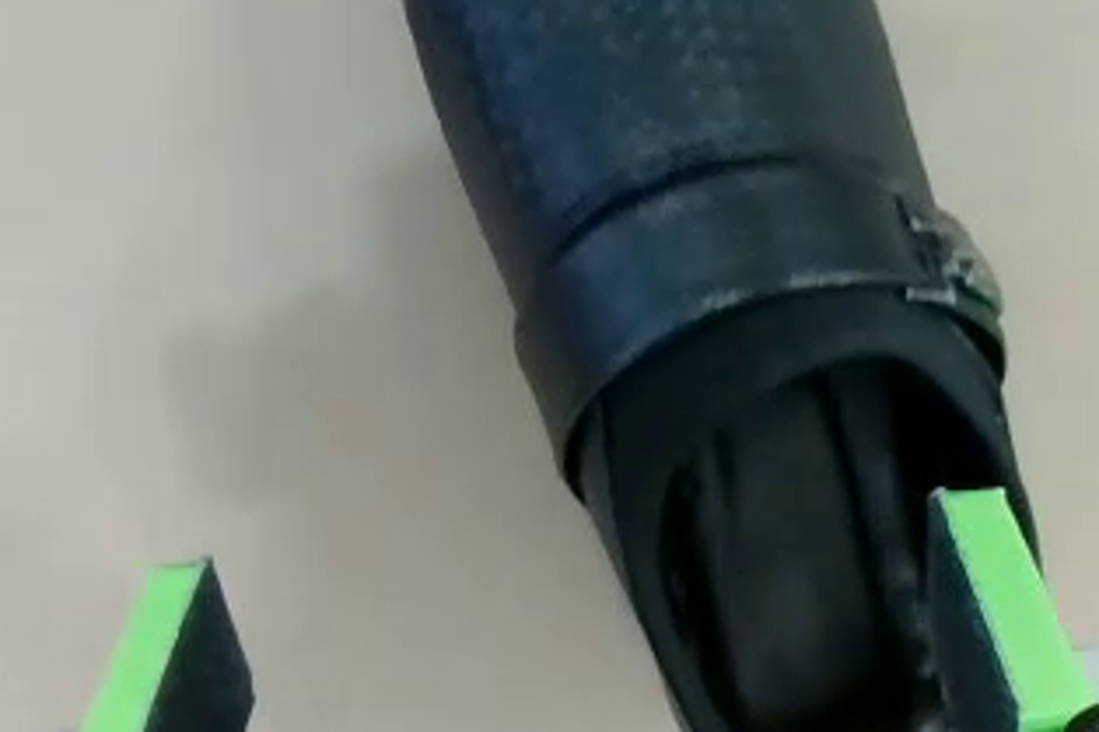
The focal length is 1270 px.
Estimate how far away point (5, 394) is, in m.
0.26
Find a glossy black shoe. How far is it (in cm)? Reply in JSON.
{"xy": [757, 341], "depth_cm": 17.5}
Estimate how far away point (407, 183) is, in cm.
25.9
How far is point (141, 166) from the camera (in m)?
0.25
